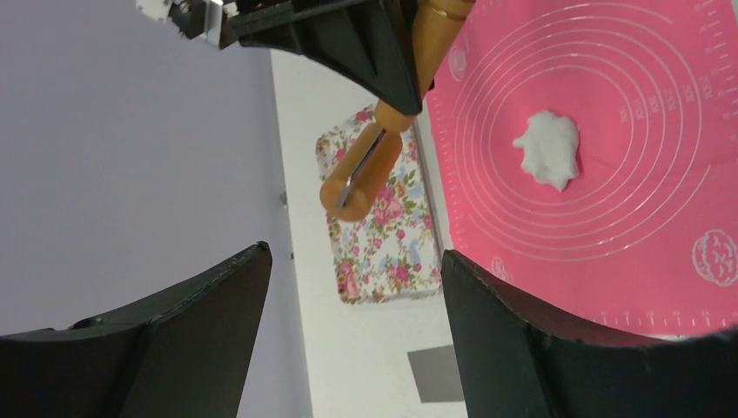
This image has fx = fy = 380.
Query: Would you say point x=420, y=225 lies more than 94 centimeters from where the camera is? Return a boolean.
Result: false
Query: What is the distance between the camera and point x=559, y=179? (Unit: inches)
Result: 15.0 inches
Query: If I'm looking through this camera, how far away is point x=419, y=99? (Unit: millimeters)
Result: 238 millimeters
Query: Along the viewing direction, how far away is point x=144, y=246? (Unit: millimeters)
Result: 605 millimeters
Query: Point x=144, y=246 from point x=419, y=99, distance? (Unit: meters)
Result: 0.553 meters
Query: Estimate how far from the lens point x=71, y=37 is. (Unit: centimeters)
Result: 58.0 centimeters
